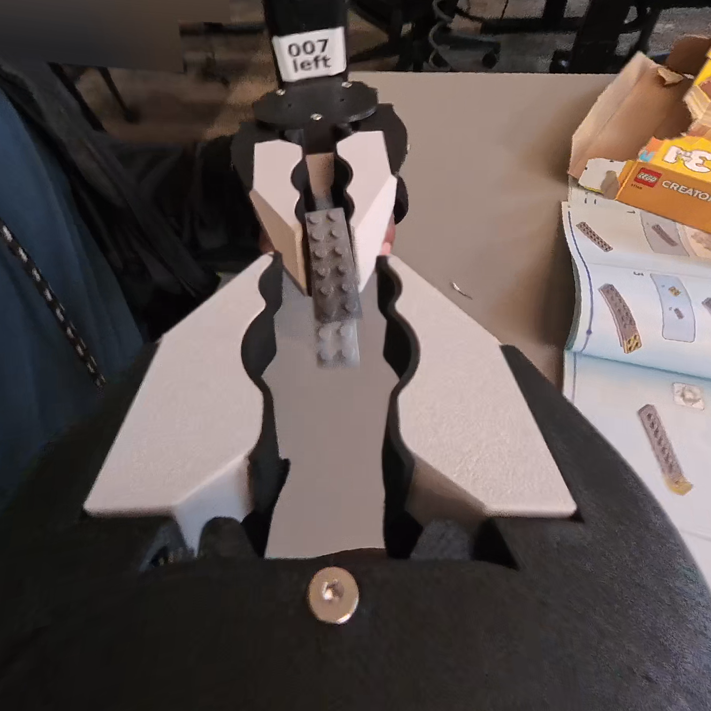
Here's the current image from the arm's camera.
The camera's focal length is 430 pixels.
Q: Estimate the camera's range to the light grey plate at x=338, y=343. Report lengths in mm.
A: 161 mm
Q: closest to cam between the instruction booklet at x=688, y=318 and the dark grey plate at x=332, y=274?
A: The dark grey plate
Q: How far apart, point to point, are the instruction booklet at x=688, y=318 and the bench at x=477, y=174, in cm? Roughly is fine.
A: 21 cm
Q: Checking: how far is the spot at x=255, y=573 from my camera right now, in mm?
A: 56 mm
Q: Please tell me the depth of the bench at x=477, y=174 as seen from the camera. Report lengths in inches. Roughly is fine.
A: 16 in
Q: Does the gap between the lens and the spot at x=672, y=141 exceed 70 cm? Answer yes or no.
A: No
